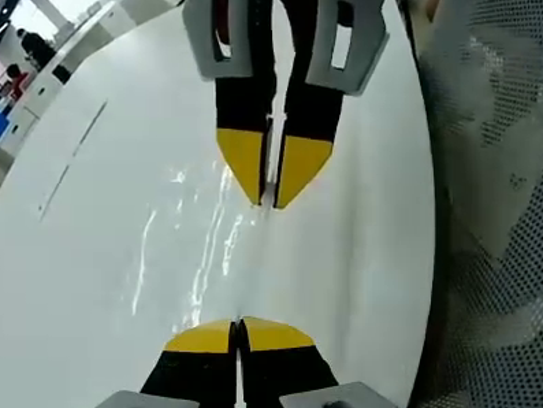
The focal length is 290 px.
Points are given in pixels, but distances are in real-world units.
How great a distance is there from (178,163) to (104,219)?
12.3 cm

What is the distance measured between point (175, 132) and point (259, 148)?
0.810ft

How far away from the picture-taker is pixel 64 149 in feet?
1.649

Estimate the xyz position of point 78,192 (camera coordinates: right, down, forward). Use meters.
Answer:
(-0.300, -0.014, 0.382)

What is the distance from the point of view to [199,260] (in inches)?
9.46

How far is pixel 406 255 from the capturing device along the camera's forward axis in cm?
17.9

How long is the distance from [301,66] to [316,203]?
0.422 feet

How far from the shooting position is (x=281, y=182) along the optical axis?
0.147 m

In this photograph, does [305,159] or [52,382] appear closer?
[305,159]

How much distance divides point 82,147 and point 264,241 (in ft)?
1.462

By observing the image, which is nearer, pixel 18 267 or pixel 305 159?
pixel 305 159

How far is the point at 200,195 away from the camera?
0.906ft

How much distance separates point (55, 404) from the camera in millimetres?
204

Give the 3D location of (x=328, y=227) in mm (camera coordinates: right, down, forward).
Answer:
(43, 18, 212)

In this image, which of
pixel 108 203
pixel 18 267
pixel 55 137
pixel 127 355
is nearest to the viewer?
pixel 127 355

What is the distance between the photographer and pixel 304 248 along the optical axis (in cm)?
21.1

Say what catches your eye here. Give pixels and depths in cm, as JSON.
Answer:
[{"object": "white table", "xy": [59, 307], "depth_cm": 27.7}, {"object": "bag", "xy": [196, 225], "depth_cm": 26.0}]

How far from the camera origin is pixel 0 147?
1.394m
